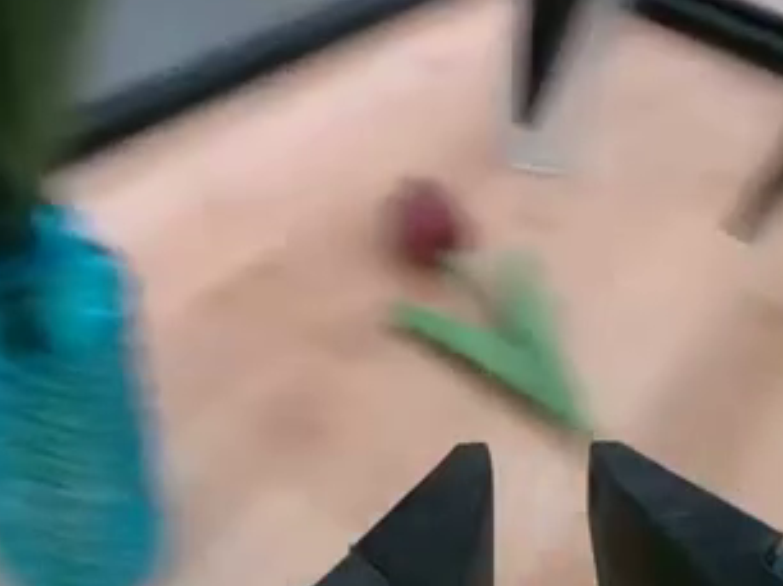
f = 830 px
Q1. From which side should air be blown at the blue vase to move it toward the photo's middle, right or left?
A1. Left

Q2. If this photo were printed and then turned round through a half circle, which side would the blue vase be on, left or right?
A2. Right

